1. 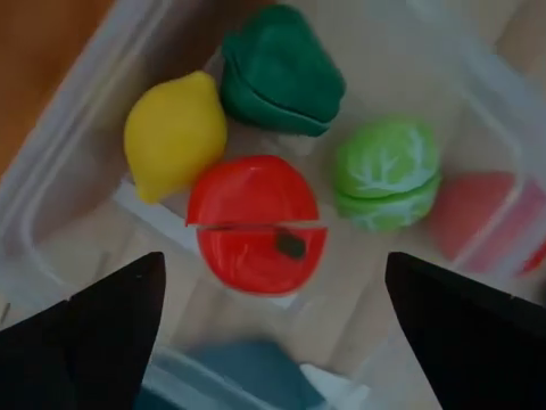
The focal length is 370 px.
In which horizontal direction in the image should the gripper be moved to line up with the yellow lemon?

Left

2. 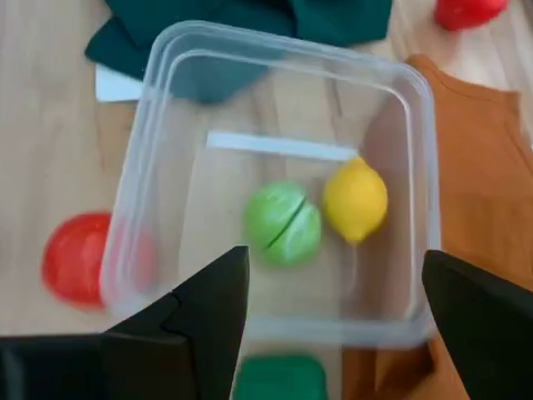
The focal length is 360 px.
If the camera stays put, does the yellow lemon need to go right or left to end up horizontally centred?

Left

